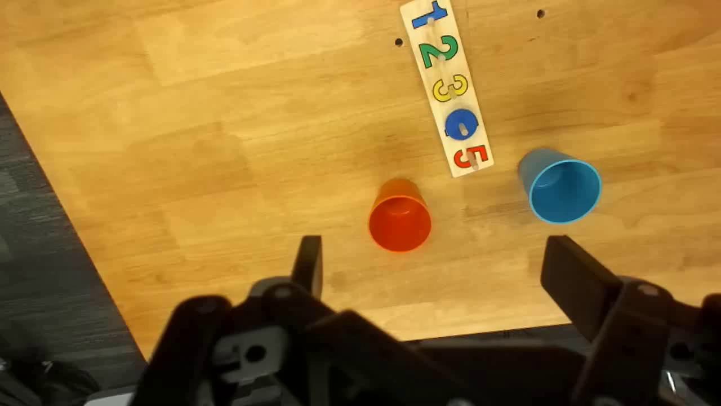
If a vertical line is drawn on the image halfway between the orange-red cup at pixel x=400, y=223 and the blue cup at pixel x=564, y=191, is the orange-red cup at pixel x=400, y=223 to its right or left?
Left.
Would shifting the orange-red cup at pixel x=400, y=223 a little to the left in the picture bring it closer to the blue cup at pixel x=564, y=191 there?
No.
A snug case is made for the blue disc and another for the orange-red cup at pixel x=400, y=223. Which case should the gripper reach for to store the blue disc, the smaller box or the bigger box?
The smaller box.
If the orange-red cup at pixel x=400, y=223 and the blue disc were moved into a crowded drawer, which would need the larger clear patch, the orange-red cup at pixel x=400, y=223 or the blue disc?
The orange-red cup.
